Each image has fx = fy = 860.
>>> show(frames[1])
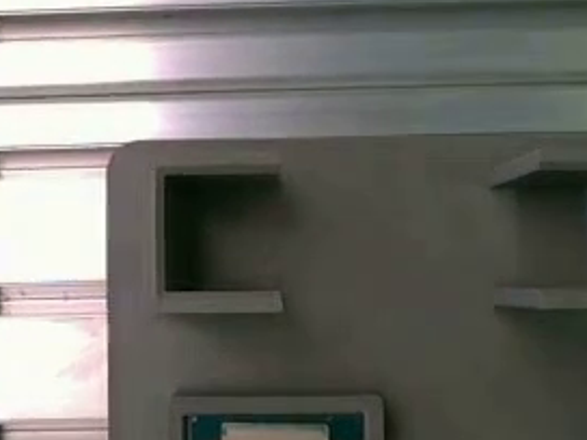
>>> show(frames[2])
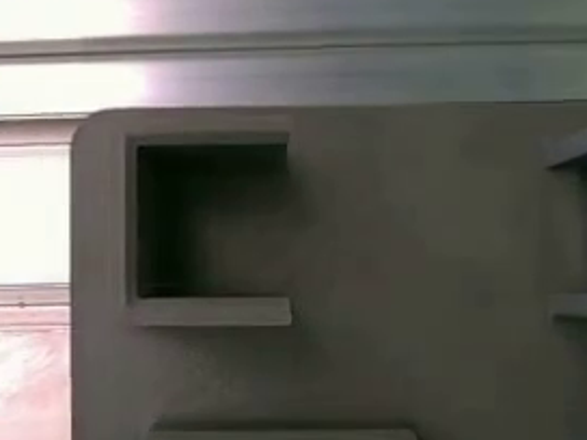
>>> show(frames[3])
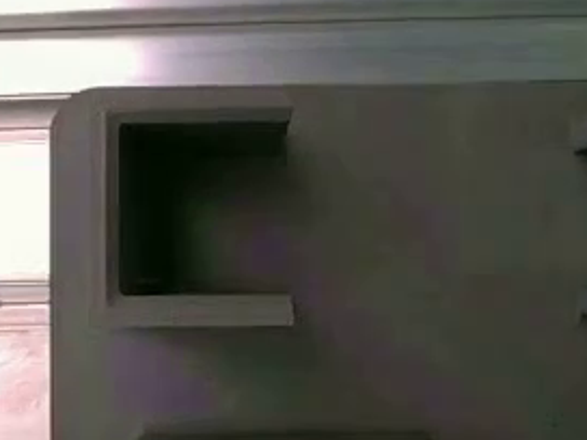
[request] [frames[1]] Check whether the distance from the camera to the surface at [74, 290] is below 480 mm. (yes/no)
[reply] Yes
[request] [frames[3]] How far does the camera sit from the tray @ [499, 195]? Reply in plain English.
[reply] Looks like 181 mm.
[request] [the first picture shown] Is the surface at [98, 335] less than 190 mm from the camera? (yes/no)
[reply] No
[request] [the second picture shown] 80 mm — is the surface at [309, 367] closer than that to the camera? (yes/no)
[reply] No
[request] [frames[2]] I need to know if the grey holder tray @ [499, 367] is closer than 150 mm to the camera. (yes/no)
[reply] No
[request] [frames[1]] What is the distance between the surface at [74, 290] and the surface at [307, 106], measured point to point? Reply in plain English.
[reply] About 87 mm.
